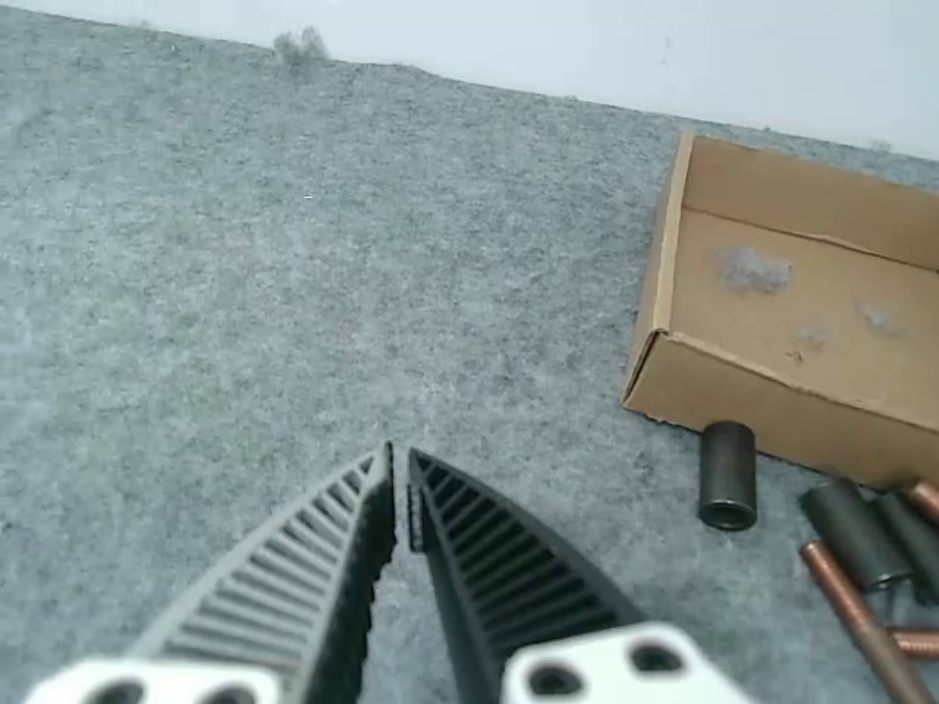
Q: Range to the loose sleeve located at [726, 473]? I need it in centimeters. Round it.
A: approx. 21 centimeters
